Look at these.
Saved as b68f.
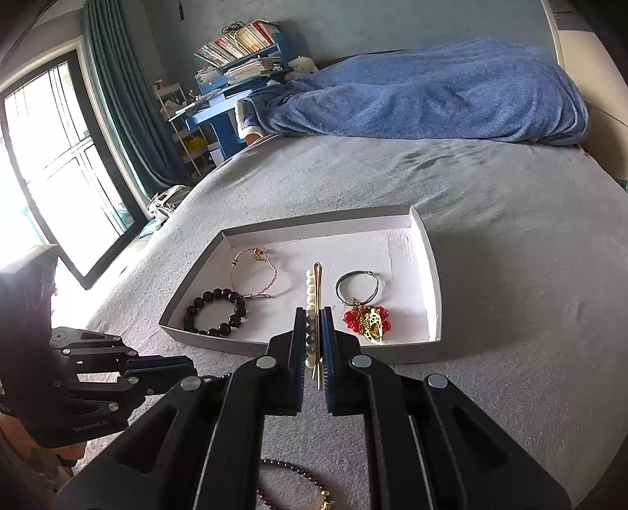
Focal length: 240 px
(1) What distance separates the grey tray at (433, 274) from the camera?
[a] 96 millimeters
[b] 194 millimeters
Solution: [b]
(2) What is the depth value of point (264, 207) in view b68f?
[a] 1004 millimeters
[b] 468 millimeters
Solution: [b]
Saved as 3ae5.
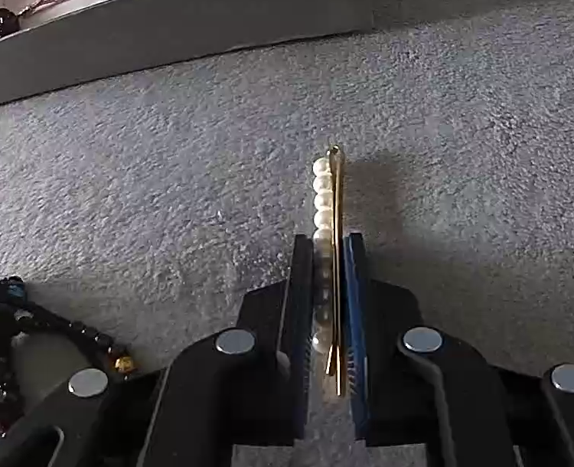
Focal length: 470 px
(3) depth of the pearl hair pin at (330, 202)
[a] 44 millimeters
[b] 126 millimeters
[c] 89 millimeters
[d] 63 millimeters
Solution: [b]
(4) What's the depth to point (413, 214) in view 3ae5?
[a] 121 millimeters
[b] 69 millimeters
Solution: [a]
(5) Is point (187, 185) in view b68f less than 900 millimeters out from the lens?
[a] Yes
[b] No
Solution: [b]
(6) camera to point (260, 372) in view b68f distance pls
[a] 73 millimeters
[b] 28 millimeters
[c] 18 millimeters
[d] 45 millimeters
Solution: [a]
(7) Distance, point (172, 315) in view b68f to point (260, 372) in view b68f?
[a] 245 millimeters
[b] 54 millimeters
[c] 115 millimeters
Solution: [a]
